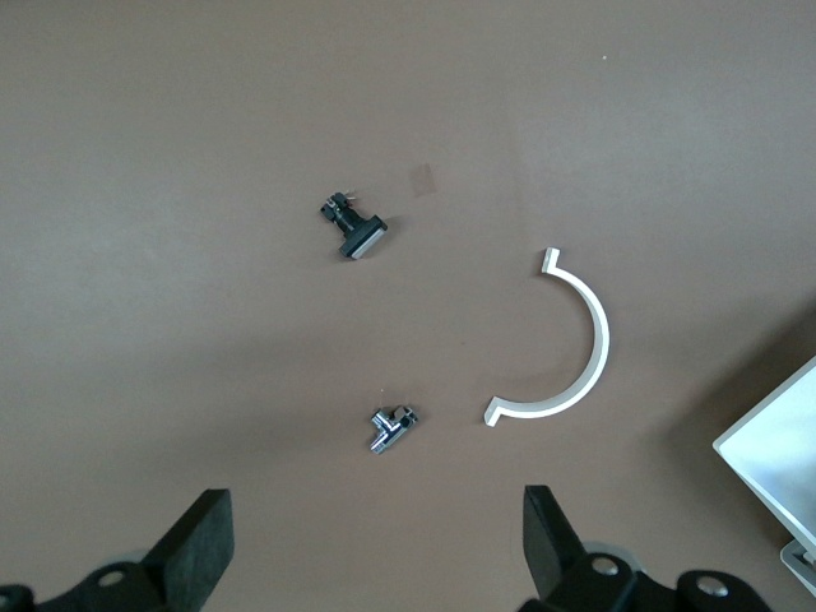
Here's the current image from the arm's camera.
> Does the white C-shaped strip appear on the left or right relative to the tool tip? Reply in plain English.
Right for the white C-shaped strip.
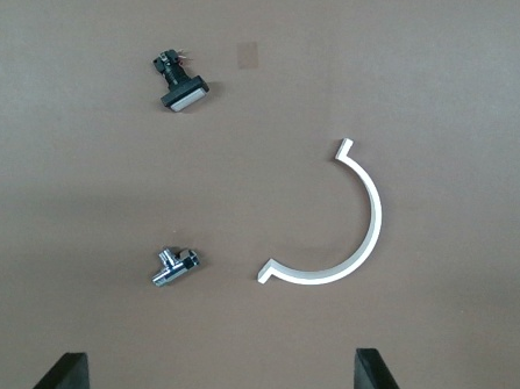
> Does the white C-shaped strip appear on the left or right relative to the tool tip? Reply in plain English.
Right for the white C-shaped strip.
